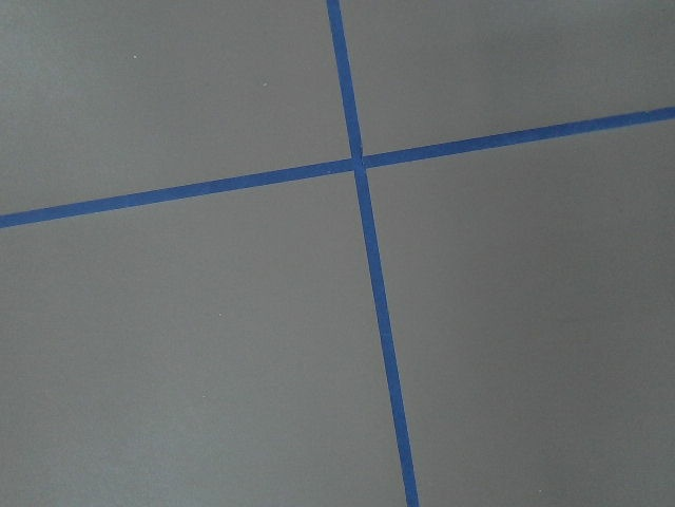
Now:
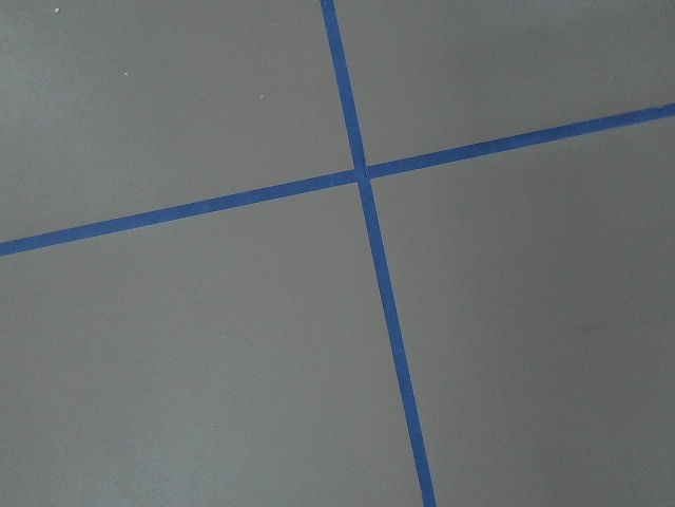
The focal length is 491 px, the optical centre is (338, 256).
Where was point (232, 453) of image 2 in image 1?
[222, 426]
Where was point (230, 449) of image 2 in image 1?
[220, 422]
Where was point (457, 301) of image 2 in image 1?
[444, 290]
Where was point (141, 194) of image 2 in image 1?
[145, 174]
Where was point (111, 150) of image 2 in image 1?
[117, 129]
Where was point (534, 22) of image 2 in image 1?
[531, 24]
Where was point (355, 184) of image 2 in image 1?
[352, 172]
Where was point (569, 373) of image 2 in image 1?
[548, 363]
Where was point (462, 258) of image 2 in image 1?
[451, 248]
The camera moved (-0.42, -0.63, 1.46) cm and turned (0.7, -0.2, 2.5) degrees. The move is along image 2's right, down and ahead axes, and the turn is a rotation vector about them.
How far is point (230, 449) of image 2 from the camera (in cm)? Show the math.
Same point in image 1: (220, 422)
Lens distortion: small
With the camera's turn undone = (220, 422) rotated by (-0.7, 0.2, -2.5) degrees = (229, 434)
Shift in y = 434 − 449 = -15 px
Pixels from centre = 434 − 256 = 178 px
Depth = (focal length × move down − pixels from centre × move ahead) / shift = (491 × (-0.63) − 178 × 1.46) / (-15) = (-309.33 − 259.88) / (-15) = -569.21 / (-15) = 37.9 cm
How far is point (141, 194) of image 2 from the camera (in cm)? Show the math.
Same point in image 1: (145, 174)
Lens distortion: small
With the camera's turn undone = (145, 174) rotated by (-0.7, 0.2, -2.5) degrees = (144, 189)
Shift in y = 189 − 194 = -5 px, too small to triangulate
Depth ≈ 37.3 cm
